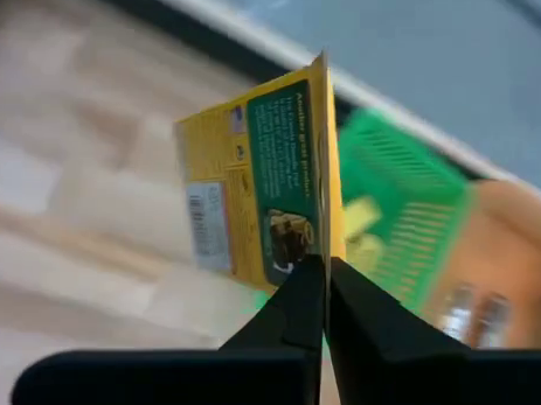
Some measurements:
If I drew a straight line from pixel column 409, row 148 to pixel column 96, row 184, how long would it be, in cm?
21.9 cm
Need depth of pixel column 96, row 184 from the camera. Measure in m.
0.257 m
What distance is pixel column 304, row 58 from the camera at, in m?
0.302 m
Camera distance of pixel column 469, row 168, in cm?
34.7 cm
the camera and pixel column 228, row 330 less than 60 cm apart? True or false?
true
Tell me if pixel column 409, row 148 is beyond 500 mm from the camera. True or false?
false
